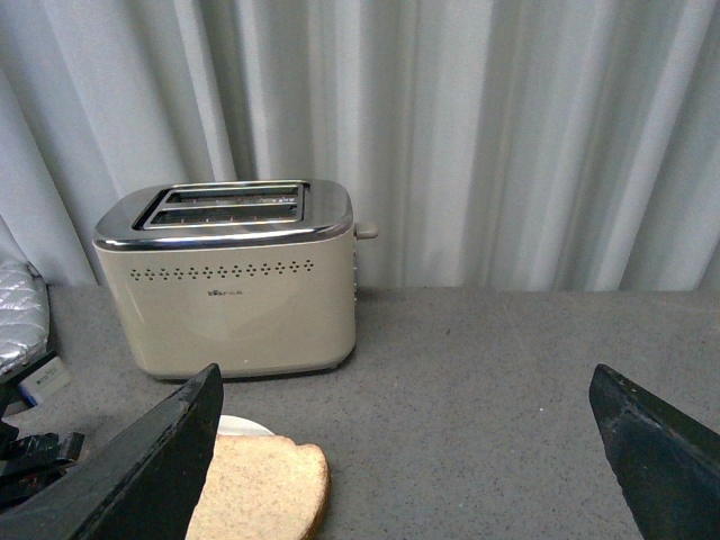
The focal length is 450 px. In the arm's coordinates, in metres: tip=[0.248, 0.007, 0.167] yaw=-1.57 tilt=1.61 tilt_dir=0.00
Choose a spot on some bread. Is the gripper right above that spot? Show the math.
Bread: at (266, 489)
Going straight down, the gripper lands: below the picture
Offset right in the picture ≈ -0.091 m
Offset up in the picture ≈ 0.157 m
Picture right, in the arm's axes = (cos(yaw), sin(yaw)) = (cos(-1.57), sin(-1.57)) = (0.001, -1.000)
Picture up, in the arm's axes = (-sin(yaw), cos(yaw)) = (1.000, 0.001)
Move = offset right × picture right + offset up × picture up = -0.091 × (0.001, -1.000) + 0.157 × (1.000, 0.001) = (0.157, 0.091) m
Goal = tip + move = (0.248, 0.007) + (0.157, 0.091) = (0.405, 0.098) m
Length of the move = √(0.157² + 0.091²) = 0.181 m
Lined up (within 0.02 m)? 0.181 ≥ 0.02, so no
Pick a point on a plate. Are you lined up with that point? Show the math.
Plate: at (231, 424)
Going straight down, the gripper lands: below the picture
Offset right in the picture ≈ -0.140 m
Offset up in the picture ≈ 0.233 m
Picture right, in the arm's axes = (cos(yaw), sin(yaw)) = (cos(-1.57), sin(-1.57)) = (0.001, -1.000)
Picture up, in the arm's axes = (-sin(yaw), cos(yaw)) = (1.000, 0.001)
Move = offset right × picture right + offset up × picture up = -0.140 × (0.001, -1.000) + 0.233 × (1.000, 0.001) = (0.233, 0.140) m
Goal = tip + move = (0.248, 0.007) + (0.233, 0.140) = (0.481, 0.147) m
Length of the move = √(0.233² + 0.140²) = 0.272 m
Lined up (within 0.02 m)? 0.272 ≥ 0.02, so no
